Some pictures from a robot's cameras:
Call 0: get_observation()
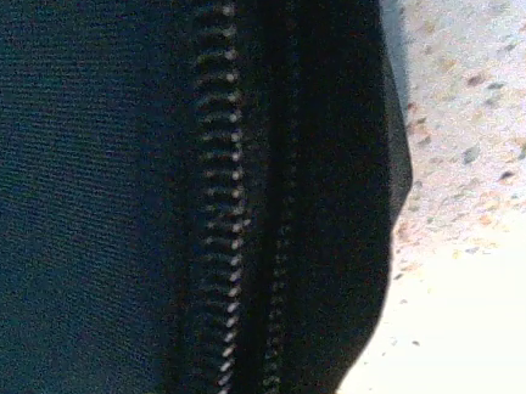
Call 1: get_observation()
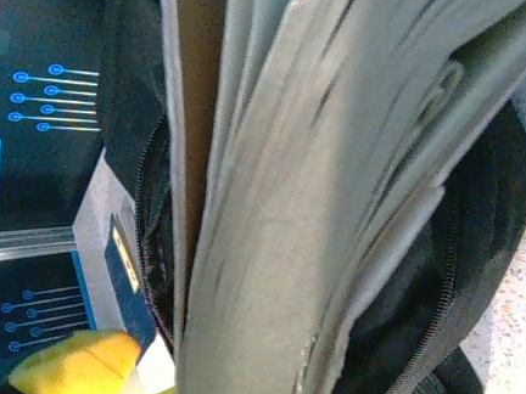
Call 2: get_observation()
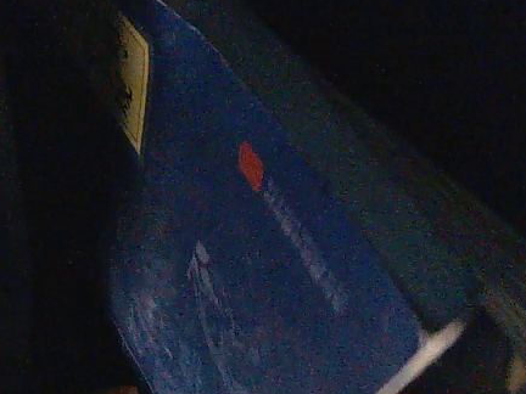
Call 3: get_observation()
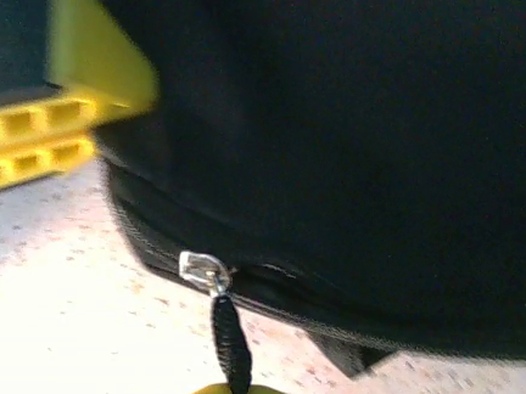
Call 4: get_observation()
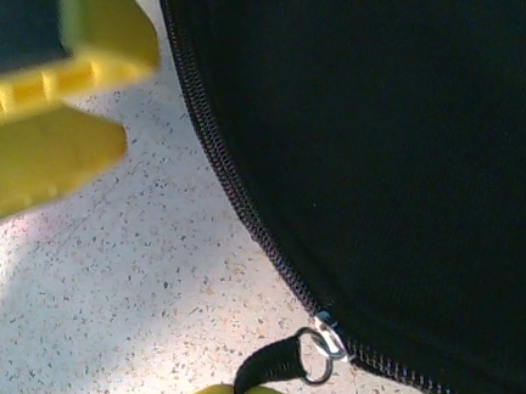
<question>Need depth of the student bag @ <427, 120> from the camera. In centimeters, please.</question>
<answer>19.9</answer>
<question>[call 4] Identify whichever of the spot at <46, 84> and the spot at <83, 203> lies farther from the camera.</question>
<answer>spot at <83, 203></answer>
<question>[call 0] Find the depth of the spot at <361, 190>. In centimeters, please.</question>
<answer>7.0</answer>
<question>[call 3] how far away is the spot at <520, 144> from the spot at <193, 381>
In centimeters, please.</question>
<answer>15.9</answer>
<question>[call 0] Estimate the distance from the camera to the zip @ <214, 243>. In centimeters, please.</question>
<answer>6.6</answer>
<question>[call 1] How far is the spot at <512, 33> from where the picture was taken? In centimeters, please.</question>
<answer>5.5</answer>
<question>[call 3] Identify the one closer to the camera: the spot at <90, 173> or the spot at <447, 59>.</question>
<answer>spot at <447, 59></answer>
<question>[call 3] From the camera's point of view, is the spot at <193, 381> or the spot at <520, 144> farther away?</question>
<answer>spot at <193, 381></answer>
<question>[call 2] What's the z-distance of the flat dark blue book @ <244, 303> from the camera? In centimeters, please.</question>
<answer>9.7</answer>
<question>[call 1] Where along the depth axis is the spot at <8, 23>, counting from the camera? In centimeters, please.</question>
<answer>51.1</answer>
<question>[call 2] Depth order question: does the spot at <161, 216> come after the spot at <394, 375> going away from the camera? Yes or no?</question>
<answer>yes</answer>
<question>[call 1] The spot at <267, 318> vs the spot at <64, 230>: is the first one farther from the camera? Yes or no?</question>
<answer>no</answer>
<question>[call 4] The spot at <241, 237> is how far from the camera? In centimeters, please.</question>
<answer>25.1</answer>
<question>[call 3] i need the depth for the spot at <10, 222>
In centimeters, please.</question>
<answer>24.3</answer>
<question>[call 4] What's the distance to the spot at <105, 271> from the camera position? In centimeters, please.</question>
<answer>29.0</answer>
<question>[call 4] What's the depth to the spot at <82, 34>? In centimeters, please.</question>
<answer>10.6</answer>
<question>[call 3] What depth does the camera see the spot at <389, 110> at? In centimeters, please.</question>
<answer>17.8</answer>
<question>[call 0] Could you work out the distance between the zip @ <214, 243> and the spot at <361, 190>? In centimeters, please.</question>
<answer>2.3</answer>
